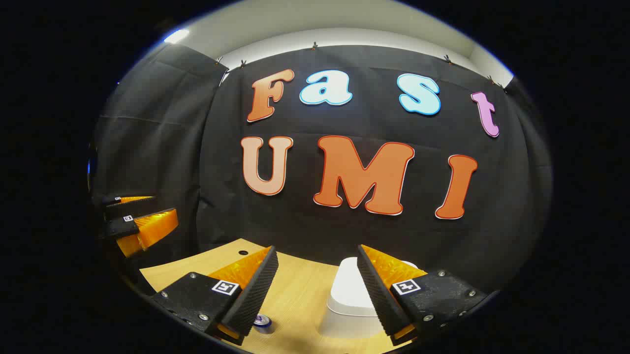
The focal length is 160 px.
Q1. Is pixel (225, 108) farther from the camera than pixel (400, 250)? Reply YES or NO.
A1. YES

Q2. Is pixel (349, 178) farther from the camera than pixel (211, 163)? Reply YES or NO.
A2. NO

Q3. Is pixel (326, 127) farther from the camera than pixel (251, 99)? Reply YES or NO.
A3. NO

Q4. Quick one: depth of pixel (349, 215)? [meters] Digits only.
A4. 0.591

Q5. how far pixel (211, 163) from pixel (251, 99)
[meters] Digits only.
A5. 0.448

